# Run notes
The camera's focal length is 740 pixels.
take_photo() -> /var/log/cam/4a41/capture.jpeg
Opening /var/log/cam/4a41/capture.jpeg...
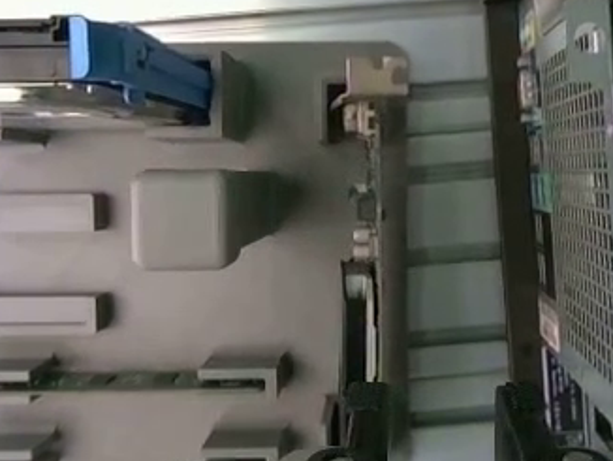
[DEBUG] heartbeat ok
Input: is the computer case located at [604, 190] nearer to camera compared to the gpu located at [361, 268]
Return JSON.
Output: {"result": true}
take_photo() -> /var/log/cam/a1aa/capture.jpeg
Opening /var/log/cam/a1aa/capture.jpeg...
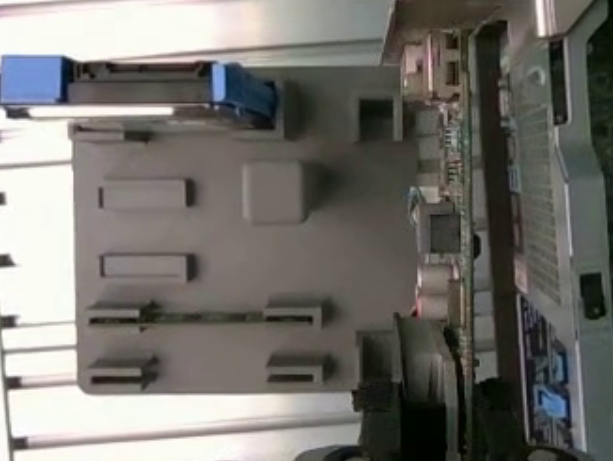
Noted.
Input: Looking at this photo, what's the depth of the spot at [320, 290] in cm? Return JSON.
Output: {"result_cm": 48.3}
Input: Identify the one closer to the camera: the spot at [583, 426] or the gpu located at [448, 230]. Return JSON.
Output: {"result": "gpu located at [448, 230]"}
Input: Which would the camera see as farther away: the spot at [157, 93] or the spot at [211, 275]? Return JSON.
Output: {"result": "spot at [211, 275]"}
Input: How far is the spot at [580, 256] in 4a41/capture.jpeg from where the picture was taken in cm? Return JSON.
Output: {"result_cm": 25.1}
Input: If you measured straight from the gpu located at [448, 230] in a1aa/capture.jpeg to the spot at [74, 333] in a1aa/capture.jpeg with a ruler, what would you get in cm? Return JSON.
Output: {"result_cm": 40.9}
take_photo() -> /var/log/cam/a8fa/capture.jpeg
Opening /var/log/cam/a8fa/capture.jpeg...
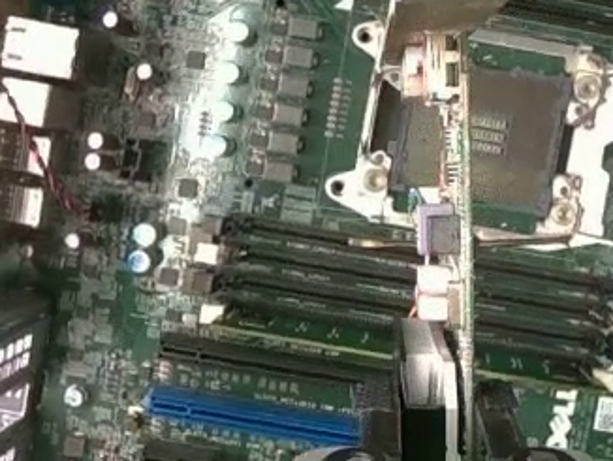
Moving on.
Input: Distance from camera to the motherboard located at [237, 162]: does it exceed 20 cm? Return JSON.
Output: {"result": true}
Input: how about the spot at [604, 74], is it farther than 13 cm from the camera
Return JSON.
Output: {"result": true}
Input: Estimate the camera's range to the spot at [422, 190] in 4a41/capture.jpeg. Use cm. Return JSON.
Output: {"result_cm": 35.6}
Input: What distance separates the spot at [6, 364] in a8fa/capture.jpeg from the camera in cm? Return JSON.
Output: {"result_cm": 26.3}
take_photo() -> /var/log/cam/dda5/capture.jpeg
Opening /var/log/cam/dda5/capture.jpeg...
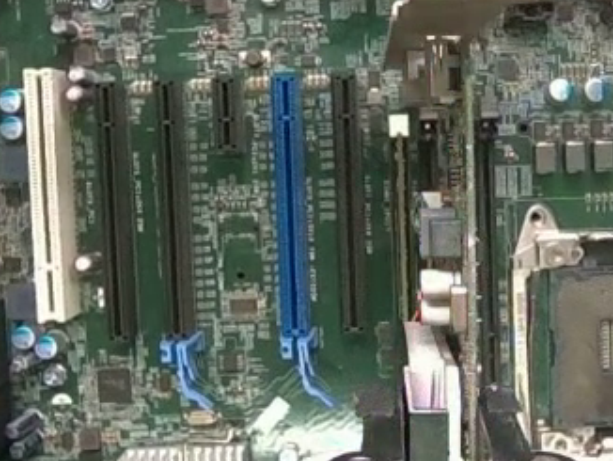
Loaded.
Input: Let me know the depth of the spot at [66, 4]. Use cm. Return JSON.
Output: {"result_cm": 26.9}
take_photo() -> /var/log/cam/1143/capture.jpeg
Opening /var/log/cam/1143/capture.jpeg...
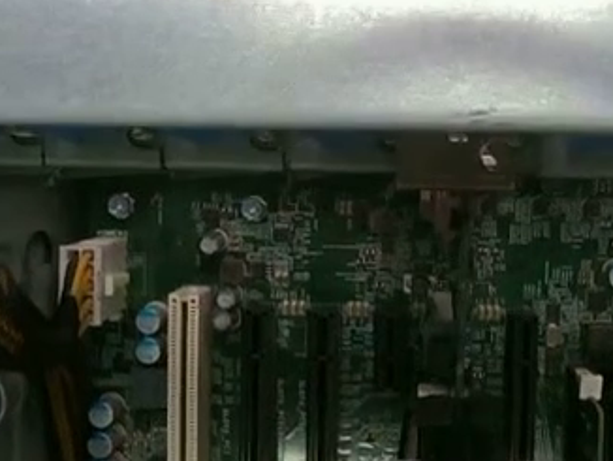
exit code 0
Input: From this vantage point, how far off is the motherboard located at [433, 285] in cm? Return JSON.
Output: {"result_cm": 23.0}
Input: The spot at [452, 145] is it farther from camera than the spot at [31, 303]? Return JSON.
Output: {"result": false}
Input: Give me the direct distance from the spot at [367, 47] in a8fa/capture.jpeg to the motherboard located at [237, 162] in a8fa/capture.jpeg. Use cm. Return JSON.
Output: {"result_cm": 6.3}
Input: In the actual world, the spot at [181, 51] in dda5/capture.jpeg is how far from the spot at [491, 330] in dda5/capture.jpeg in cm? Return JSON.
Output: {"result_cm": 14.8}
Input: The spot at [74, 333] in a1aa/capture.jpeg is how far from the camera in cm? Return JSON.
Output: {"result_cm": 51.4}
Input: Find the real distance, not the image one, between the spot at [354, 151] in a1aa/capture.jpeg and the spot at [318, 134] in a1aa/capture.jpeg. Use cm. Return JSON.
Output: {"result_cm": 2.5}
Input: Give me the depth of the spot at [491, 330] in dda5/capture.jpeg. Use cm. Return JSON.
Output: {"result_cm": 26.2}
